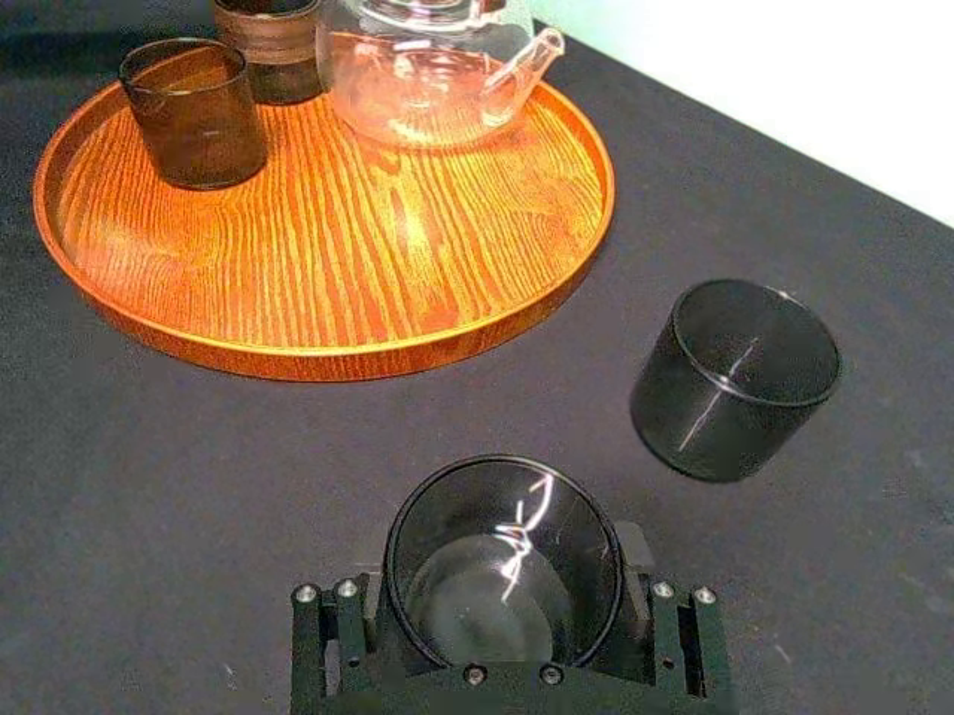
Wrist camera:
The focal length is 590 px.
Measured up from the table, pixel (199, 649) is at 0 millimeters.
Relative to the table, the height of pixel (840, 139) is 16 millimeters.
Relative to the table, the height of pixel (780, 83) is 33 millimeters.
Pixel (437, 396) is 0 millimeters above the table.
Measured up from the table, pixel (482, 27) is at 79 millimeters.
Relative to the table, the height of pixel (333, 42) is 57 millimeters.
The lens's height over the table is 215 millimeters.
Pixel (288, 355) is 19 millimeters above the table.
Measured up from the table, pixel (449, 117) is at 33 millimeters.
